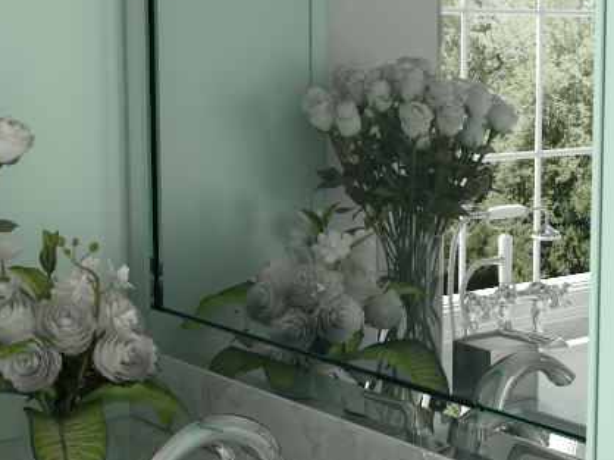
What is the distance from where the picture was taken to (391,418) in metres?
1.77

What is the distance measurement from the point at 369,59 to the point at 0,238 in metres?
0.77

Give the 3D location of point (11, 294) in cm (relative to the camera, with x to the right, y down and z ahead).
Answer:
(-45, 10, 198)

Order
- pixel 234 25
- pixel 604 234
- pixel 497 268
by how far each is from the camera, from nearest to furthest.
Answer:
pixel 604 234, pixel 497 268, pixel 234 25

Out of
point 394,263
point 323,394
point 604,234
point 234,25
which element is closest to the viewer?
point 604,234

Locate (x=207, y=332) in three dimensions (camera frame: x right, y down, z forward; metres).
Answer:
(-0.16, 0.17, 2.13)

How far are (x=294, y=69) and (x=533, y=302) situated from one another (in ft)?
1.82

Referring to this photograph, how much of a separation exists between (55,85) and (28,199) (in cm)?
20

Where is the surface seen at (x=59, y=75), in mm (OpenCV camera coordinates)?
(-420, -262, 2215)

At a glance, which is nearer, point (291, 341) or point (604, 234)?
point (604, 234)

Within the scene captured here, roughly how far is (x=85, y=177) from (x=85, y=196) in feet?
0.11

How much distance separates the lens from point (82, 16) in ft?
7.31

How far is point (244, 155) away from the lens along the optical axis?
2.03 m

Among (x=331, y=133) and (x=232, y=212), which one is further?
(x=232, y=212)

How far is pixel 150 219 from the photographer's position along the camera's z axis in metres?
2.26

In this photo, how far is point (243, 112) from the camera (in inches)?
79.5

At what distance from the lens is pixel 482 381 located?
164 centimetres

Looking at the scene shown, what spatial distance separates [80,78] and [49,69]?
0.06 metres

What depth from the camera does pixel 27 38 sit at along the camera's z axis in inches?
85.5

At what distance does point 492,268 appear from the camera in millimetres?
1606

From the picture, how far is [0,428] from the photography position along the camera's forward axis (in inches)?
87.5
